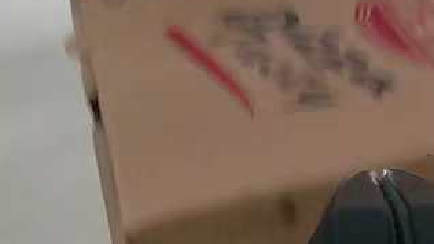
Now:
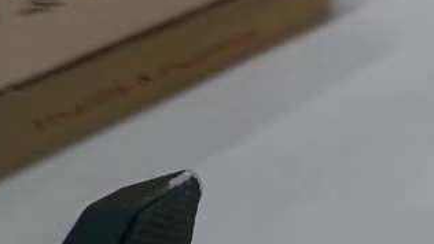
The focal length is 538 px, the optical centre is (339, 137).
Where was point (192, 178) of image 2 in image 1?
on the gripper
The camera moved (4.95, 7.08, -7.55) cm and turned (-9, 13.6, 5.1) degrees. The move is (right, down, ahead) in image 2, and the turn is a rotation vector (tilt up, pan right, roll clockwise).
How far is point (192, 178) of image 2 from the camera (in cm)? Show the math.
In image 1: it moves with the camera, so can't triangulate
Estimated depth ≈ 10.0 cm
